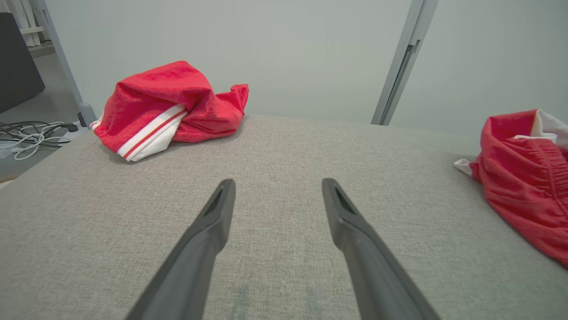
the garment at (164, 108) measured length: 22.7 cm
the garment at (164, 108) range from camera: 26.3 cm
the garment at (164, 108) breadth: 9.2 cm
